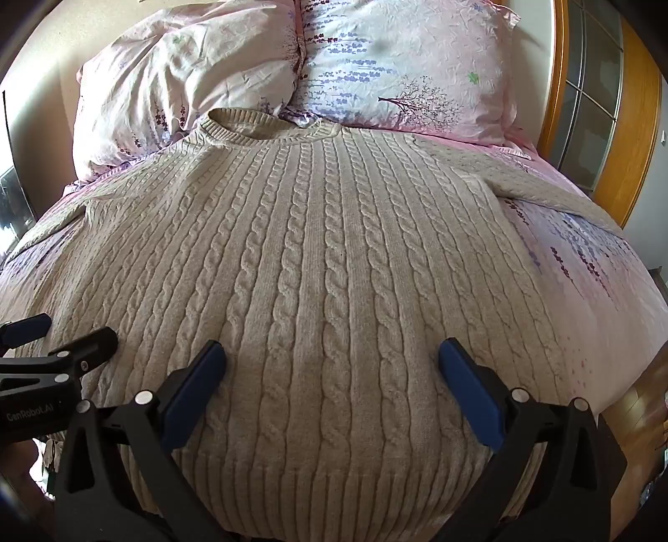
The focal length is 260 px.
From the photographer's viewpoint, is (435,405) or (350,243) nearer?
(435,405)

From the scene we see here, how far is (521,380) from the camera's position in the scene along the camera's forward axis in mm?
93

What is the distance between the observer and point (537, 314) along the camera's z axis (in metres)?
0.118

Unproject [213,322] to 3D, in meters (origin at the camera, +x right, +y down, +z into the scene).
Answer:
(-0.063, 0.026, 0.121)

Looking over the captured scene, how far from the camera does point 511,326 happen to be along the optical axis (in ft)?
0.380

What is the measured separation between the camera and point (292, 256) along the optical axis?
15.7cm

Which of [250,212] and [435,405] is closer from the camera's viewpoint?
[435,405]

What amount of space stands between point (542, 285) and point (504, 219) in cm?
6.8

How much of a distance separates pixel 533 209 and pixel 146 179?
49.0cm

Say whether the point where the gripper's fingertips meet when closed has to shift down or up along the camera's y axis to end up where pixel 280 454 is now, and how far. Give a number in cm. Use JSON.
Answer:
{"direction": "down", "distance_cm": 3.4}

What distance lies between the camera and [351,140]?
0.319 m

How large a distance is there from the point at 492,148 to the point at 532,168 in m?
0.090

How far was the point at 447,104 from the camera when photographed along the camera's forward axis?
12.55 inches

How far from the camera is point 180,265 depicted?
5.89 inches

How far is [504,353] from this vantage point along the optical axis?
105 millimetres

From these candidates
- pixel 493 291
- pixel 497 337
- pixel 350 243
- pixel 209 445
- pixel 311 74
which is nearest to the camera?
pixel 209 445

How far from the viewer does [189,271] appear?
14.6 cm

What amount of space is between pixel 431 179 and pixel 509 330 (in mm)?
173

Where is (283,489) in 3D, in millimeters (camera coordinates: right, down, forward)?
(-19, 83, 70)

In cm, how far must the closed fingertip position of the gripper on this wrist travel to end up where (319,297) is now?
2.6

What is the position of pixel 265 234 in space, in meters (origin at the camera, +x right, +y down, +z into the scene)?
(-0.048, -0.027, 0.173)

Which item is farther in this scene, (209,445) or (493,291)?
(493,291)

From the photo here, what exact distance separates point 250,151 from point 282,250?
0.223 m

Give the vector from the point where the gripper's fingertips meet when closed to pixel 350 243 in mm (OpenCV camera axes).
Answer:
(9, -56, 35)

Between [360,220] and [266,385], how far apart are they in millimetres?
130

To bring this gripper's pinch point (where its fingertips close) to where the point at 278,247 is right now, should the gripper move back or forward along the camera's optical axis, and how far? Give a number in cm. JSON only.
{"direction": "forward", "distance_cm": 3.3}

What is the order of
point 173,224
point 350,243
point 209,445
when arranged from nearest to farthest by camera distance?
point 209,445 < point 350,243 < point 173,224
